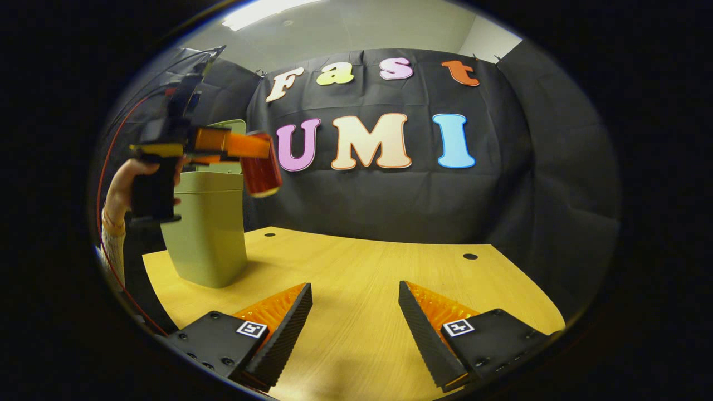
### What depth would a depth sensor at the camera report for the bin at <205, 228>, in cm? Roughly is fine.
27 cm.

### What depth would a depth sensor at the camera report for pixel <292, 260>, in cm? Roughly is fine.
53 cm.

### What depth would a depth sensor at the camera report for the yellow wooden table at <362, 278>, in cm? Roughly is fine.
42 cm.

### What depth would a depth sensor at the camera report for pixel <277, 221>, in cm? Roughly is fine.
97 cm.

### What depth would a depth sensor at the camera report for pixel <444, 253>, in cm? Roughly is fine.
58 cm.

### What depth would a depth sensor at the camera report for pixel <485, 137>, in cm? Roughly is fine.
54 cm.

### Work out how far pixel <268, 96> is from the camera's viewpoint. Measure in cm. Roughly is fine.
87 cm.

